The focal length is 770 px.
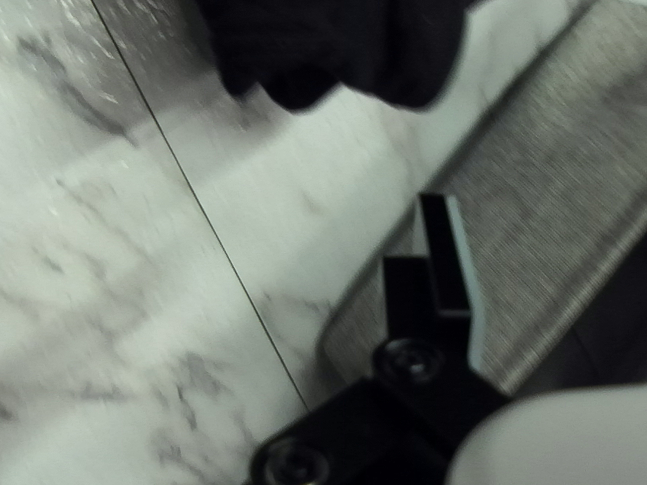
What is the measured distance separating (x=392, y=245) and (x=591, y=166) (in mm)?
132

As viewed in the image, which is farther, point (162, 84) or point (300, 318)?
point (300, 318)

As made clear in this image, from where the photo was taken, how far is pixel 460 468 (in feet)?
0.259

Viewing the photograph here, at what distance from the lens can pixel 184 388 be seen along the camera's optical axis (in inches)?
17.56

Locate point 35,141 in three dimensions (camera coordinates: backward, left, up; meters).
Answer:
(-0.317, 0.118, 0.041)

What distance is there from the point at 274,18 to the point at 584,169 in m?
0.244

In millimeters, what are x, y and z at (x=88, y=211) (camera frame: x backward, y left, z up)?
(-349, 106, 14)

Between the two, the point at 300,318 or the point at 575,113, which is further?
the point at 300,318

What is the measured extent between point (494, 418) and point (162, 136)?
11.47 inches

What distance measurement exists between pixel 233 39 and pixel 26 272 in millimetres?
164

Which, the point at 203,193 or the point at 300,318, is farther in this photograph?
the point at 300,318

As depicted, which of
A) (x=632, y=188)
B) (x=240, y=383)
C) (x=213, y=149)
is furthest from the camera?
(x=240, y=383)

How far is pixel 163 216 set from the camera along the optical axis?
1.229 ft

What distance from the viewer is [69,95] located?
0.315 m

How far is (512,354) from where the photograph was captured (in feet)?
1.352

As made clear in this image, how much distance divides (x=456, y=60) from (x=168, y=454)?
0.303 m

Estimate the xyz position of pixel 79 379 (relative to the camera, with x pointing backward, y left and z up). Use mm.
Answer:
(-396, 124, -69)

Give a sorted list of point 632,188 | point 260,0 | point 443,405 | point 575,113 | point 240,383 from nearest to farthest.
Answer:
point 443,405
point 260,0
point 632,188
point 575,113
point 240,383

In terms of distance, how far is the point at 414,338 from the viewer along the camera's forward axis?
111mm

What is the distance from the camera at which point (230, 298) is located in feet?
1.415

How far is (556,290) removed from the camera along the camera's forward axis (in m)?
0.411

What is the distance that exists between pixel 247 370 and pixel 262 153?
0.490 ft

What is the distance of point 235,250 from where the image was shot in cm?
41.4
